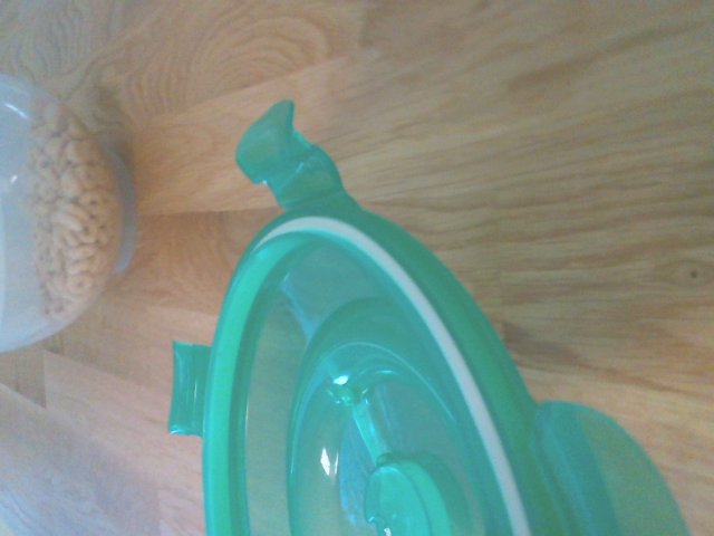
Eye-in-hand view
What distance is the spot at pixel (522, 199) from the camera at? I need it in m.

0.192

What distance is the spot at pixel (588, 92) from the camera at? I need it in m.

0.172

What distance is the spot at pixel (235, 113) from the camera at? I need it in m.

0.301

